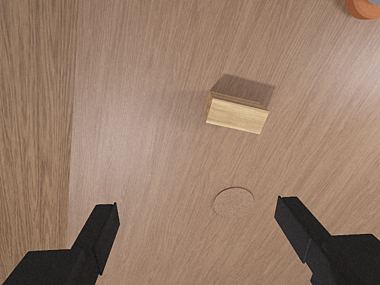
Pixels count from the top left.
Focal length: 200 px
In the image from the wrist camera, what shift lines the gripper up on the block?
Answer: Right: 8.1 centimeters, up: 0.2 centimeters.
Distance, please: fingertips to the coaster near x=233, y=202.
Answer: About 39.5 centimeters.
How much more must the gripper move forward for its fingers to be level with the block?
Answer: About 22.4 centimeters.
